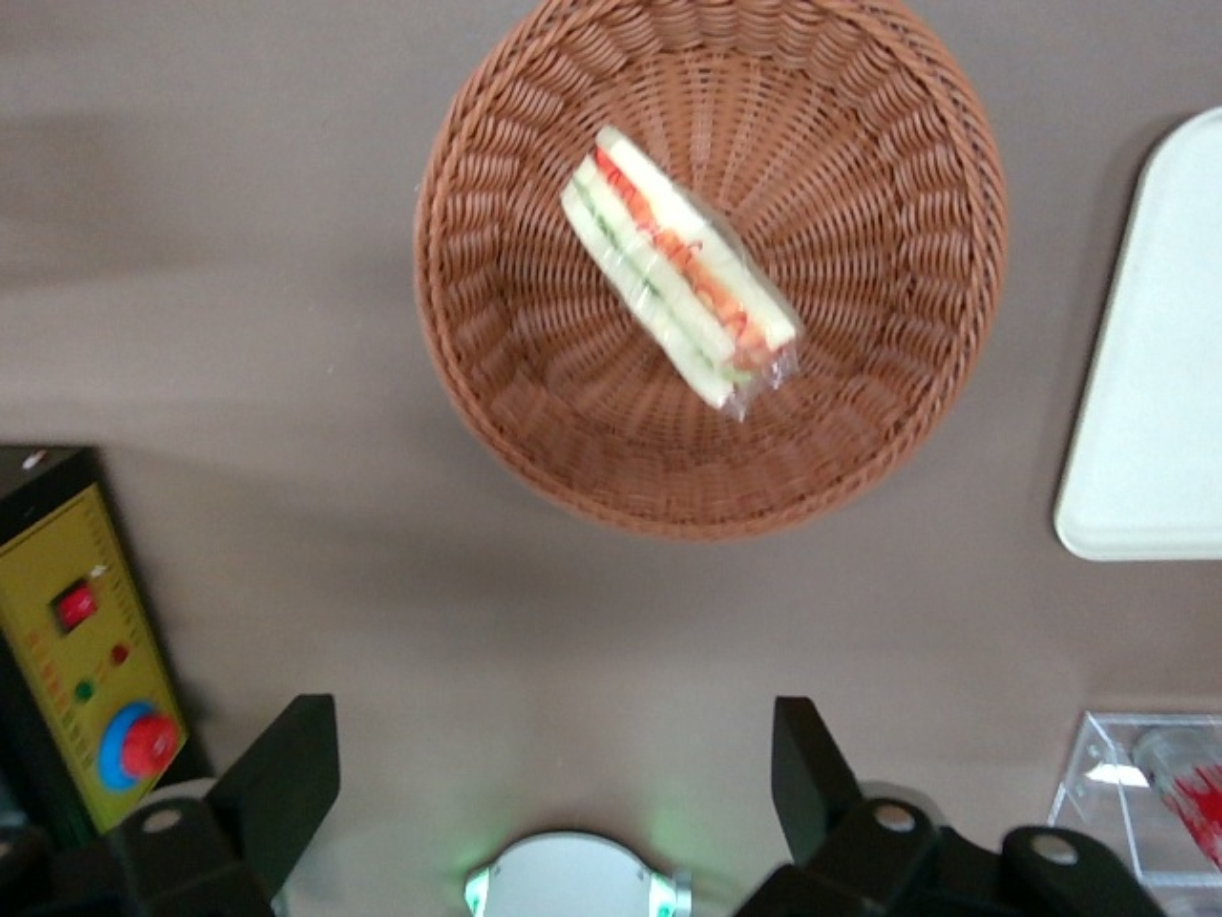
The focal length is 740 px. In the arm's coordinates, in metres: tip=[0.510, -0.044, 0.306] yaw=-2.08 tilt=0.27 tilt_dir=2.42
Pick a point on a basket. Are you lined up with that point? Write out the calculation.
Basket: pixel (898, 363)
Spot straight below the gripper: (621, 348)
Error right in the picture ≈ 0.154 m
Error up in the picture ≈ -0.003 m
Picture right, in the arm's axes = (cos(yaw), sin(yaw)) = (cos(-2.08), sin(-2.08)) = (-0.487, -0.873)
Picture up, in the arm's axes = (-sin(yaw), cos(yaw)) = (0.873, -0.487)
Move = error right × picture right + error up × picture up = 0.154 × (-0.487, -0.873) + (-0.003) × (0.873, -0.487) = (-0.078, -0.133) m
New position = tip + move = (0.510, -0.044) + (-0.078, -0.133) = (0.432, -0.177) m
Length of the move = √((-0.078)² + (-0.133)²) = 0.154 m
Lined up (within 0.02 m)? 0.154 ≥ 0.02, so no
